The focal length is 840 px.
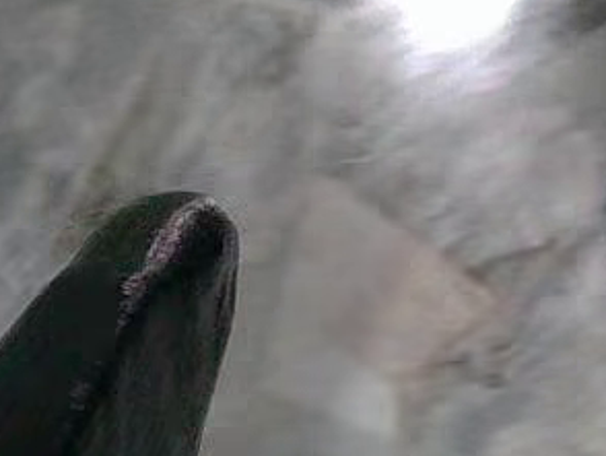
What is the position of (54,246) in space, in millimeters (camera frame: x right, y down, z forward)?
(-296, 21, 1092)

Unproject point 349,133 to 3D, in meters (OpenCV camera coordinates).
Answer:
(0.073, -0.146, 1.296)

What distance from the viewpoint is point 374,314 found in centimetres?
105.0

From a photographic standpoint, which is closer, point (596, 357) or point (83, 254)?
point (83, 254)

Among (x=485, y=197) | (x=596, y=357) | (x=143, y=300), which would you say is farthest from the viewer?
(x=485, y=197)

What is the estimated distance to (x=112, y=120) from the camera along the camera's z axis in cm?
126.3

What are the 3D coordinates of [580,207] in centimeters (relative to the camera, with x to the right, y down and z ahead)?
(41.6, -3.0, 121.9)

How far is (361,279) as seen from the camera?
1090 mm

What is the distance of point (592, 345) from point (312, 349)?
0.35 m

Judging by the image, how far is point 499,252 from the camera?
114.2 cm

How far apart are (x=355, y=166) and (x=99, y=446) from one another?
3.886 ft

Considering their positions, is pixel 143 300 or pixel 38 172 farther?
pixel 38 172

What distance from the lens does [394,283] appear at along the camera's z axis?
1.09 m

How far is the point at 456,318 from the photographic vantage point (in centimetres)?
105.3

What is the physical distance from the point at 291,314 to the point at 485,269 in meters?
0.27

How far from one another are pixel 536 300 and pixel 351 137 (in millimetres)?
390

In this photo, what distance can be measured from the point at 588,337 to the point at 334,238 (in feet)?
1.17

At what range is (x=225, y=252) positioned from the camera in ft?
0.33

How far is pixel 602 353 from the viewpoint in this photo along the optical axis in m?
1.03

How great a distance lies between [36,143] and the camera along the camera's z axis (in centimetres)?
121.9

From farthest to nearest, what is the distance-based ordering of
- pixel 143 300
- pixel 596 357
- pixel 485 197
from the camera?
pixel 485 197, pixel 596 357, pixel 143 300

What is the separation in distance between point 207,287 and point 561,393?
38.02 inches

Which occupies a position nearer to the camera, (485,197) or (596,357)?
(596,357)
